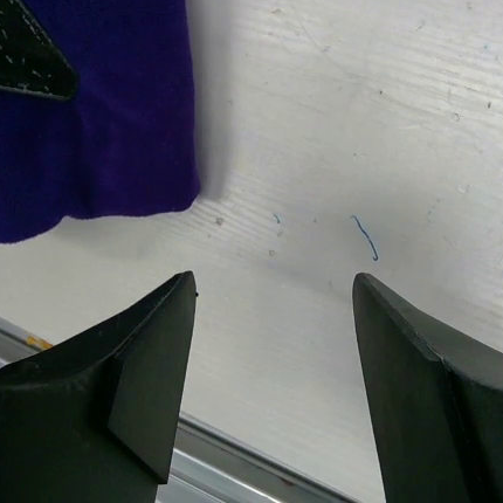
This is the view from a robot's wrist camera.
> my fingertips and the deep purple soft cloth towel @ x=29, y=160, less than 5.9 centimetres apart? Reply YES or NO.
NO
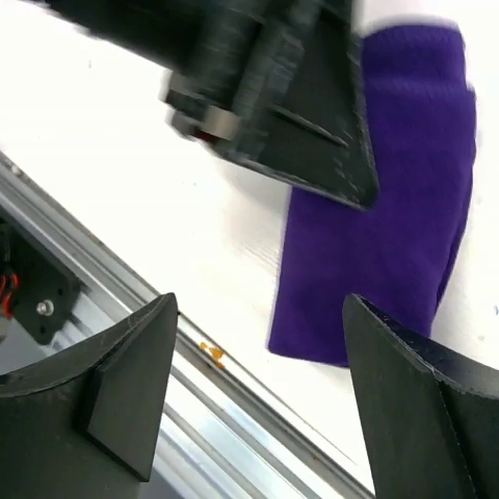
> my fingertips and the deep purple soft cloth towel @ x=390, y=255, less than 6.4 centimetres apart? Reply YES or NO.
NO
